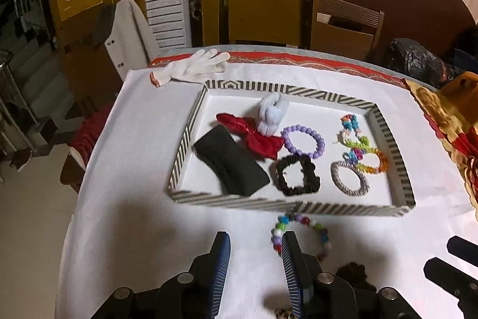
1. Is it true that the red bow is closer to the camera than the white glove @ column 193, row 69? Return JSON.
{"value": "yes"}
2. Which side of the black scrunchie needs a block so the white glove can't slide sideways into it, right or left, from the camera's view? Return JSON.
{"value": "left"}
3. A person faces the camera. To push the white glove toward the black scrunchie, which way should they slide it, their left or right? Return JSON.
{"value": "left"}
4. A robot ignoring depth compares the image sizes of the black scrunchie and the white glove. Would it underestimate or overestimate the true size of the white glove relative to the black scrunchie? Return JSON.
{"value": "underestimate"}
